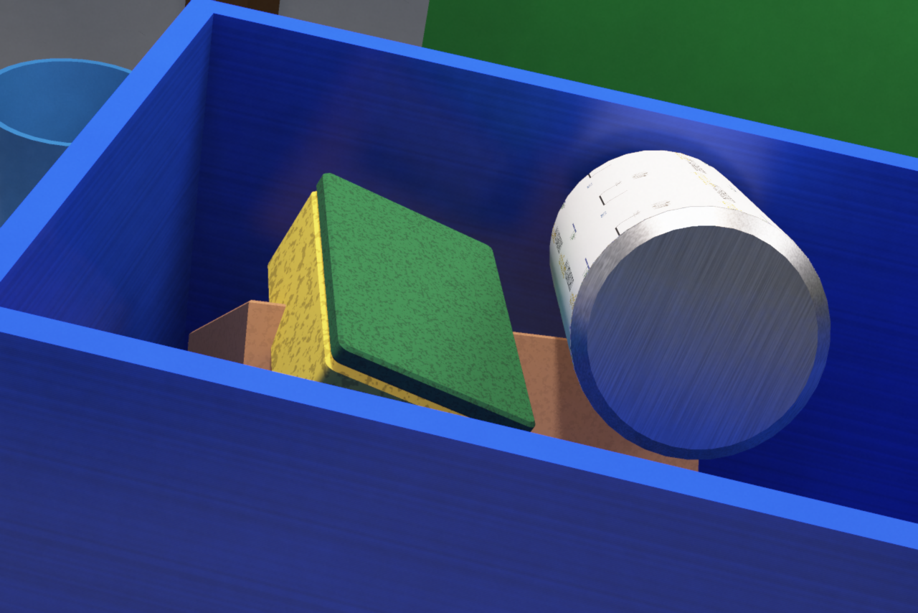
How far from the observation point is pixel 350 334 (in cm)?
43.7

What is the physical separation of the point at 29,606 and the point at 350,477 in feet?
0.324

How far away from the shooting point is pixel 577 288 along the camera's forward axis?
430 millimetres

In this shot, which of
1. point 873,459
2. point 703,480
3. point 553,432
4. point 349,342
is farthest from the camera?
point 873,459

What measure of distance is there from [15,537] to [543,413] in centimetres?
16.8

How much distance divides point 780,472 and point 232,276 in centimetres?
20.5

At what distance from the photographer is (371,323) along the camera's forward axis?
44.8 cm

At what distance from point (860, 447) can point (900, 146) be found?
0.431 meters

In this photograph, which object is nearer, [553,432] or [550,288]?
[553,432]

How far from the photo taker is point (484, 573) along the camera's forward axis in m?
0.393

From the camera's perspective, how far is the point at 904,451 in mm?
583

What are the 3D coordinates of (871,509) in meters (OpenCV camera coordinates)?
(0.146, 0.072, 0.598)

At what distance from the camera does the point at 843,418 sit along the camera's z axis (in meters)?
0.581

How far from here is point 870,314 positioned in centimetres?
55.8

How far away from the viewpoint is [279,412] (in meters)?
0.379

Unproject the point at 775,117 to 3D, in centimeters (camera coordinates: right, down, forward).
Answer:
(19.1, -11.4, 101.9)

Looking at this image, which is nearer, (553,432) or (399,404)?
(399,404)
